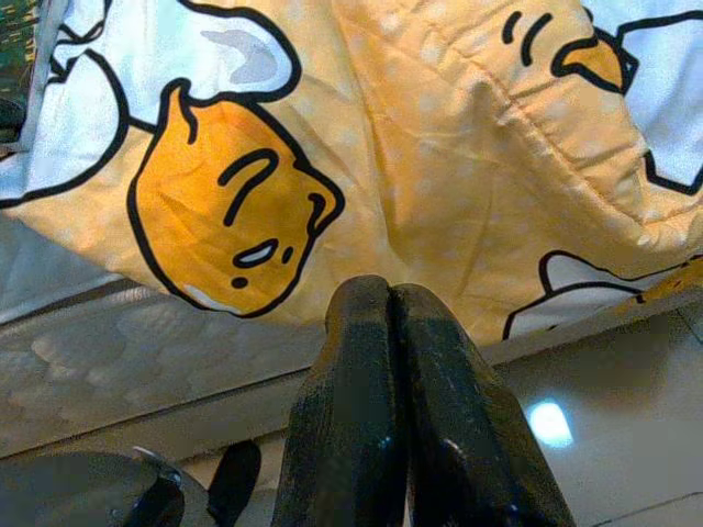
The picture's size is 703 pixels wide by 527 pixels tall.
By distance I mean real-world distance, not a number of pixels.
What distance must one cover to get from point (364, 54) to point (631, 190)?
0.169 m

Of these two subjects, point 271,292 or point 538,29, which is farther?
point 271,292

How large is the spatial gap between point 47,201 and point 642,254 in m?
0.349

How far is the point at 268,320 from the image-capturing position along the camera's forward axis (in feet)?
0.972

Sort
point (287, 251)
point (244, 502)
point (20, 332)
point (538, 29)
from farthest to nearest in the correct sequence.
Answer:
point (244, 502) > point (20, 332) > point (287, 251) > point (538, 29)

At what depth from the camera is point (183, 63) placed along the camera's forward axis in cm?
25.1

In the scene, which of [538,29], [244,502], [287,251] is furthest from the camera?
[244,502]

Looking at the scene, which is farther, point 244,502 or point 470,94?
point 244,502

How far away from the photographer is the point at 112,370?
0.392 meters

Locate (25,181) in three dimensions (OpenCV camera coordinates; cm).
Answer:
(-18.6, -4.6, 25.5)

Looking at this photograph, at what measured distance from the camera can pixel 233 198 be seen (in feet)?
0.828

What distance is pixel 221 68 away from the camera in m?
0.243

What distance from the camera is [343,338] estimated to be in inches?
2.77

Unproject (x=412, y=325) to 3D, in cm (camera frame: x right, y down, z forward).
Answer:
(1.1, 1.1, 7.7)

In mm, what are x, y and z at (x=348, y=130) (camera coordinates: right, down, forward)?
(-1, -75, 256)

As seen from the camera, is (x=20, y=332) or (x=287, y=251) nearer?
(x=287, y=251)

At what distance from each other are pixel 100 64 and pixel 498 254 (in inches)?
11.21

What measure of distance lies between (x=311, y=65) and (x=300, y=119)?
0.030 m

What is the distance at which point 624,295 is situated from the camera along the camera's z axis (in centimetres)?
33.8

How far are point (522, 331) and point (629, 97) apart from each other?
0.196 metres

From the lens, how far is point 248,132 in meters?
0.245

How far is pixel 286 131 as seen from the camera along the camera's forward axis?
249mm

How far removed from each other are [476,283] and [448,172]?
0.109m
